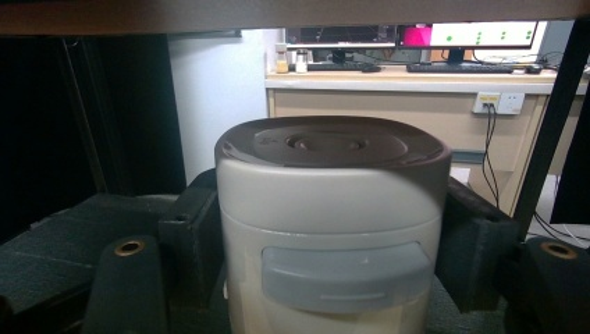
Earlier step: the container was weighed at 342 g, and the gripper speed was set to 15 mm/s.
Which lies at a shorter distance from the camera: the jar at <331, 223> or the spot at <450, 117>?

the jar at <331, 223>

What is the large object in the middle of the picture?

A white container with a dark lid

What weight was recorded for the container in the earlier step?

The recorded weight was 342 g.

ok so the spot at <234, 191> and the spot at <391, 75>, which one is further away from the camera in this shot

the spot at <391, 75>

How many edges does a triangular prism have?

Nine edges

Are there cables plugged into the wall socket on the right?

Yes, dark cables are plugged into the socket.

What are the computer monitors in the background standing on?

The monitors are standing on a desk.

